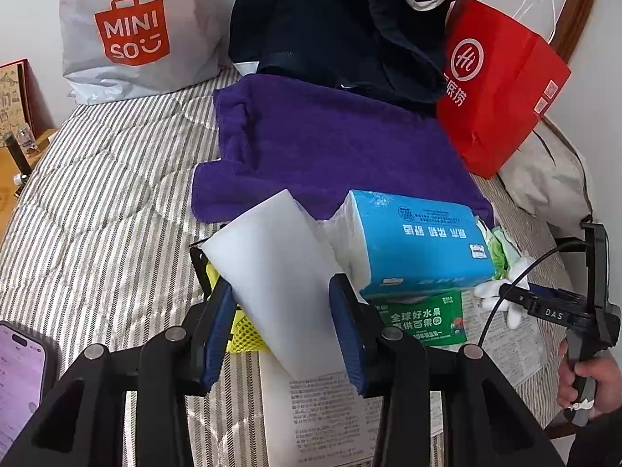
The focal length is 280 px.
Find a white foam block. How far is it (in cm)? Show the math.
Location: (274, 262)
Edge pixels: (251, 321), (336, 263)
Size in the image = √((336 - 251)² + (321 - 263)²) = 103 px
Real size ≈ 4.7 cm
Distance from the camera = focal length · real size / size in the image = 280 · 4.7 / 103 = 12.8 cm
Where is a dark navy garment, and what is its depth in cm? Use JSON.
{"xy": [333, 7], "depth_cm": 35.8}
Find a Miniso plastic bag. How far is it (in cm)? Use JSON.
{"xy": [132, 7], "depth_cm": 21.5}
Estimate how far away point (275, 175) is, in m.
0.298
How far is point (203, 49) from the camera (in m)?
0.346
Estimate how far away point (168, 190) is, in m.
0.268
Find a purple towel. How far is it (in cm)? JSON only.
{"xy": [324, 148], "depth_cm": 34.5}
